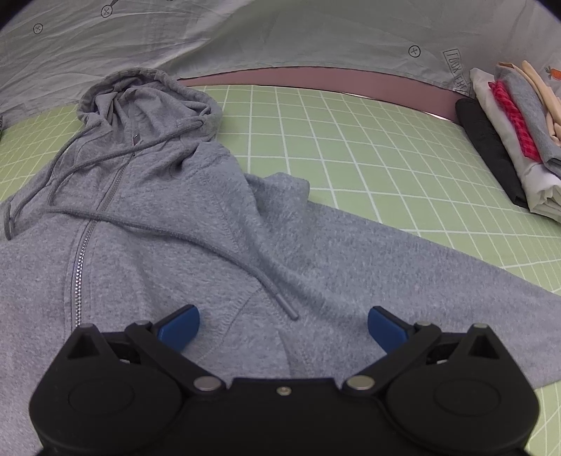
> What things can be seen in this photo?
A grey hoodie, a green mat, a stack of folded cloth items, a pale sheet behind and a black gripper.
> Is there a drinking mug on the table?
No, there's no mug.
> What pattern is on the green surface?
It has a grid of thin, pale lines.
> Guess how far the green grid mat at (351, 140) is from the lens. Give it in inches.
around 11.8 in
